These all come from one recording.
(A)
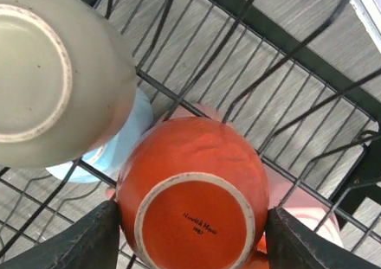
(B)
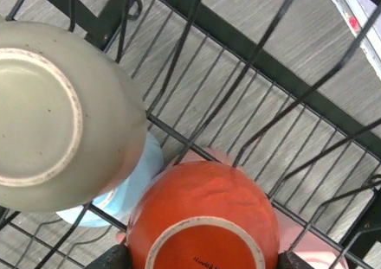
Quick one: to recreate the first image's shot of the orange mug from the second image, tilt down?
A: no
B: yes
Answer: B: yes
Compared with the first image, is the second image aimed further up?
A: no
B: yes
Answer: B: yes
